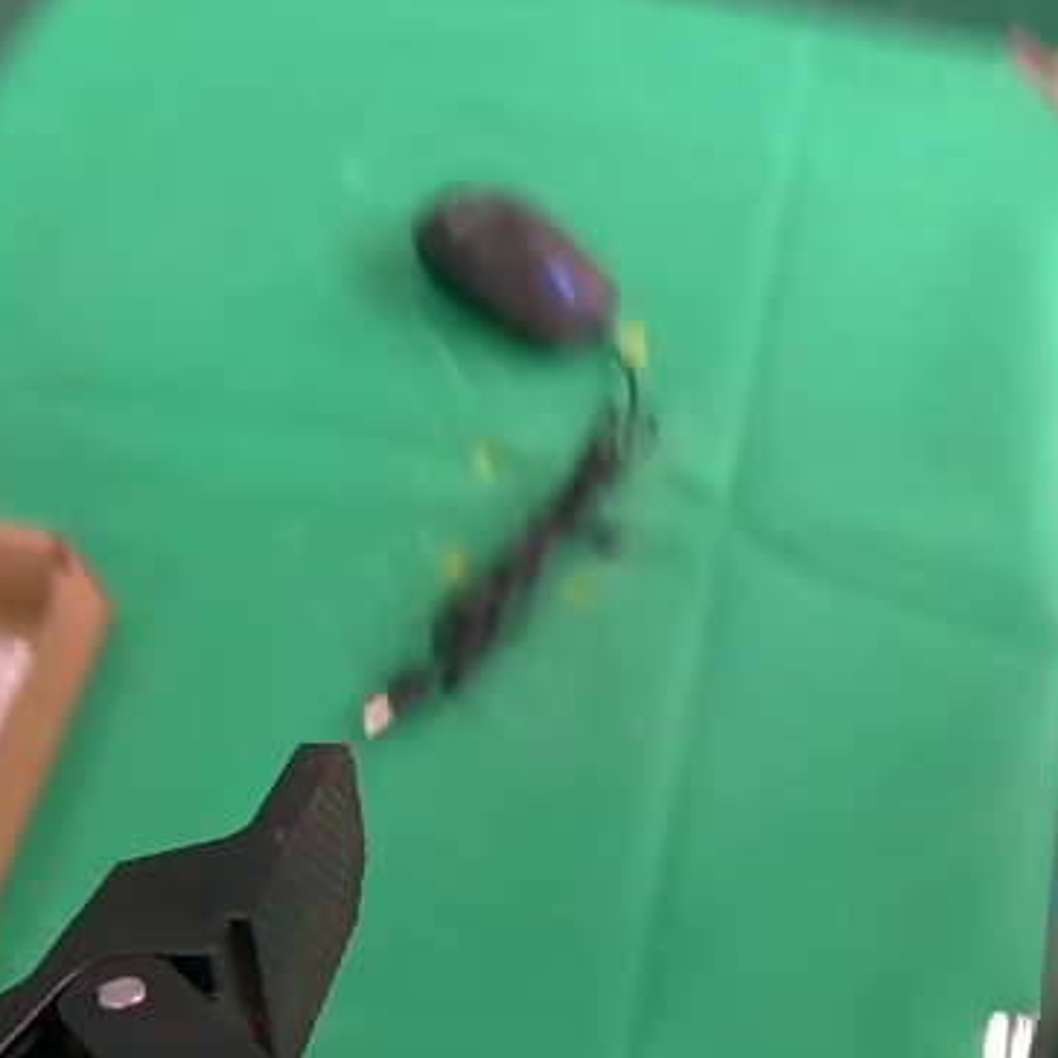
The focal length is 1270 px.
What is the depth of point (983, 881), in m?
0.492
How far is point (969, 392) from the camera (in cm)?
60.1
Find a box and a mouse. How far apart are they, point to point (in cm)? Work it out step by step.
Box: at (53, 622), depth ≈ 47.2 cm
Mouse: at (517, 266), depth ≈ 58.1 cm
Offset in the image plane ≈ 23.3 cm
Depth offset = 58.1 - 47.2 = 10.9 cm
Total distance = sqrt(offset in the image plane^2 + depth offset^2) = sqrt(23.3^2 + 10.9^2) = 25.7 cm
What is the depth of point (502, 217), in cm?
58.7
